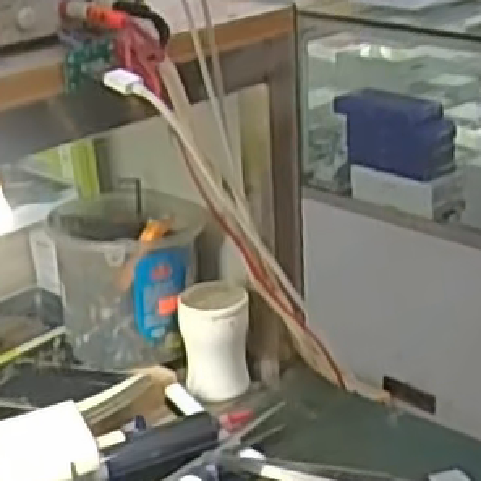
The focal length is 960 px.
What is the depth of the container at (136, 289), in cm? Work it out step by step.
Edges: (125, 190), (125, 371)
True size ≈ 15.2 cm
Size in pixels = 371 − 190 = 181 px
Distance = focal length × true size ÷ size in pixels = 960 × 15.2 ÷ 181 = 80.6 cm
